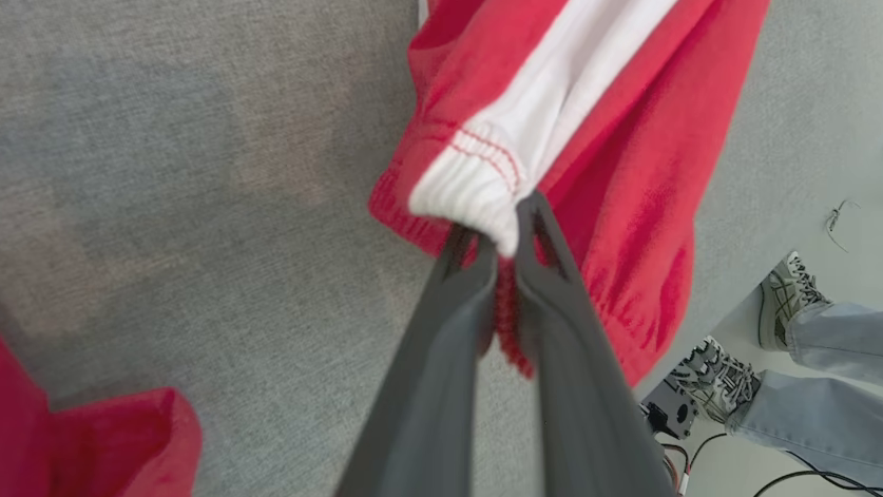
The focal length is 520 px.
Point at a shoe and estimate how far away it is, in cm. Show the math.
Pixel: (791, 293)
Opposite edges: (759, 332), (811, 275)
Apparent span = sqrt((811 - 759)^2 + (332 - 275)^2) = 77 px
Real span ≈ 13.8 cm
Distance from the camera = focal length * real span / apparent span = 520 * 13.8 / 77 = 93.2 cm
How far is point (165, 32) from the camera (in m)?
0.141
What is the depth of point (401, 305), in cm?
19.2
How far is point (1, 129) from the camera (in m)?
0.121
